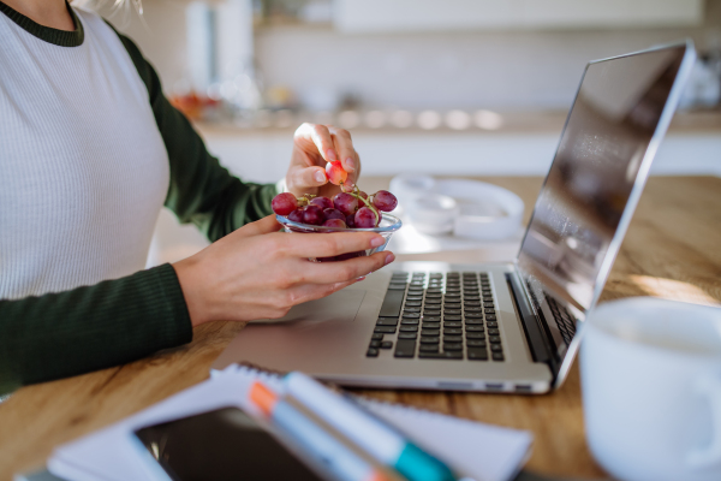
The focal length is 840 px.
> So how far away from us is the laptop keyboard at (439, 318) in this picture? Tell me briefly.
Estimated at 28.5 inches.
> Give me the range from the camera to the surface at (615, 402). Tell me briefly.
Approximately 20.5 inches.
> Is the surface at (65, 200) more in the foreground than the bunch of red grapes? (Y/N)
N
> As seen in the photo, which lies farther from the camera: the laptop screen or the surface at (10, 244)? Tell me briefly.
The more distant is the surface at (10, 244).
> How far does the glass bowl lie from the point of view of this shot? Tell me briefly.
The depth is 28.2 inches.
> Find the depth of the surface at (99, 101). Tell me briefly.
Its depth is about 37.9 inches.
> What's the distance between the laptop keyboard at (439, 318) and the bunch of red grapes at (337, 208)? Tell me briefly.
About 5.2 inches.
